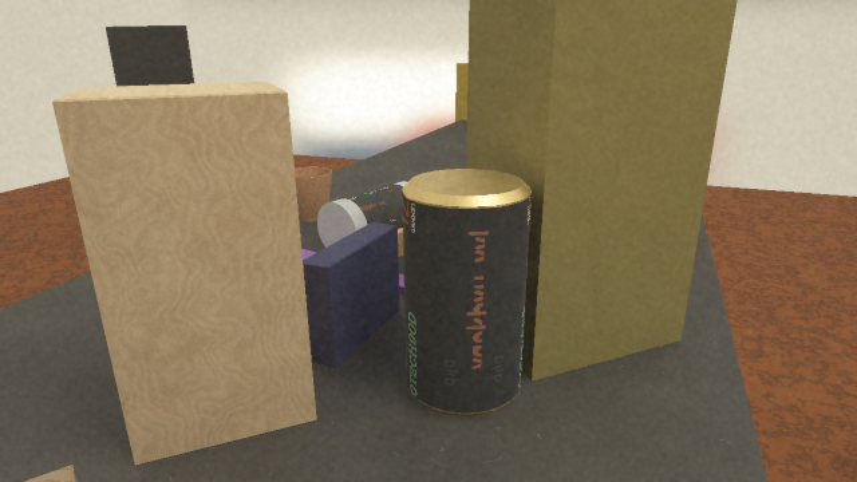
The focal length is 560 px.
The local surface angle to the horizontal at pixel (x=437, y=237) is 90°.
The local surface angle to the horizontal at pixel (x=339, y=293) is 90°.
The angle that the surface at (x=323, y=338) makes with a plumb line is 0°.
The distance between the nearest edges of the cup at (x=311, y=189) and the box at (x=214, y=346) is 28.1 cm.
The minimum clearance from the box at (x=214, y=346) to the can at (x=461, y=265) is 5.3 cm.
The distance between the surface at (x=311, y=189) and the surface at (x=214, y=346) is 35.8 cm.
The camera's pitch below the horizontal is 20°.
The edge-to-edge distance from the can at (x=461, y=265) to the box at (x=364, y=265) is 4.5 cm.
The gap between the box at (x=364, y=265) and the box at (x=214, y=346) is 0.7 cm.
